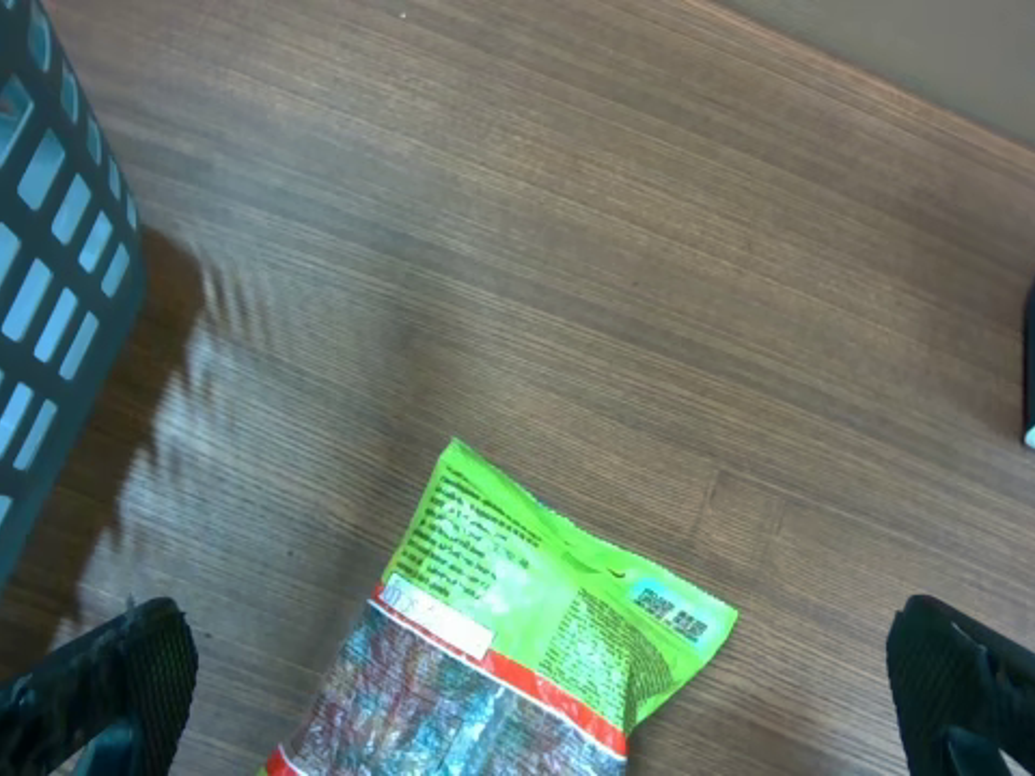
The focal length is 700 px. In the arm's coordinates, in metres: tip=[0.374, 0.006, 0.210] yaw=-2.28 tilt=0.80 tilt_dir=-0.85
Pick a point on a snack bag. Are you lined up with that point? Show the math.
Snack bag: pixel (531, 636)
Going straight down, the gripper lands at: (470, 633)
Error right in the picture ≈ 0.024 m
Error up in the picture ≈ 0.000 m
Picture right, in the arm's axes = (cos(yaw), sin(yaw)) = (cos(-2.28), sin(-2.28)) = (-0.651, -0.759)
Picture up, in the arm's axes = (-sin(yaw), cos(yaw)) = (0.759, -0.651)
Move = error right · picture right + error up · picture up = 0.024 · (-0.651, -0.759) + 0.000 · (0.759, -0.651) = (-0.016, -0.018) m
Target = tip + move = (0.374, 0.006) + (-0.016, -0.018) = (0.358, -0.012) m
Distance to move = √((-0.016)² + (-0.018)²) = 0.024 m
Lined up (within 0.02 m)? 0.024 ≥ 0.02, so no
